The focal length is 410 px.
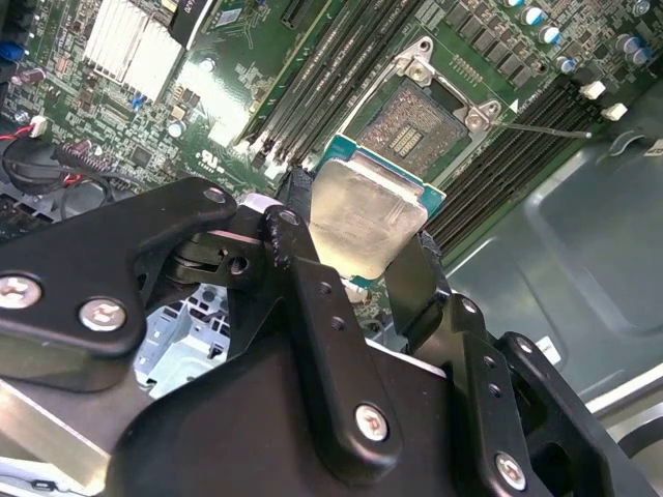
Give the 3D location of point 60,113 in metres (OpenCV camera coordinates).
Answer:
(-0.169, -0.084, 0.256)

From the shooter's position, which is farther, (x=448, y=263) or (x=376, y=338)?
(x=376, y=338)

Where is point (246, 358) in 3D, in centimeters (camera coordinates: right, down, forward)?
(-1.5, 2.0, 7.1)

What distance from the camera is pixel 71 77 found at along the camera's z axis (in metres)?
0.244

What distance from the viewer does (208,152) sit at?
267mm

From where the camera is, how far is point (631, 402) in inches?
6.30

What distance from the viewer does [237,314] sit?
0.106 m

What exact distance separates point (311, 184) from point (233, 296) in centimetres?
5.0

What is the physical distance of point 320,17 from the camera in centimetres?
21.7

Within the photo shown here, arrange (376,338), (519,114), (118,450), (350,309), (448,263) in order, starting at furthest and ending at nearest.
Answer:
(376,338) > (448,263) > (519,114) > (350,309) > (118,450)

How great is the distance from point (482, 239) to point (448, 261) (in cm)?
2.9

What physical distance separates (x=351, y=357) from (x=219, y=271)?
0.153ft

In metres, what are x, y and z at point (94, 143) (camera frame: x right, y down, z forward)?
(-0.153, -0.068, 0.266)

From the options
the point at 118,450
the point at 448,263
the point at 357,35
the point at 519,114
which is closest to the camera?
the point at 118,450

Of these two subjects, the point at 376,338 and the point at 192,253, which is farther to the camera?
the point at 376,338

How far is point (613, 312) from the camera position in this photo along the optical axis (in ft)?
0.610

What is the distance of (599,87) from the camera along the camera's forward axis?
21.9 centimetres

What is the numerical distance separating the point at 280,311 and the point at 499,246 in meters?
0.224

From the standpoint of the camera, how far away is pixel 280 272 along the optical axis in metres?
0.093

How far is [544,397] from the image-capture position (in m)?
0.098

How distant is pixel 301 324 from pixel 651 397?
0.159 metres

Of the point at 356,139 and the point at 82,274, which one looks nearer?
the point at 82,274
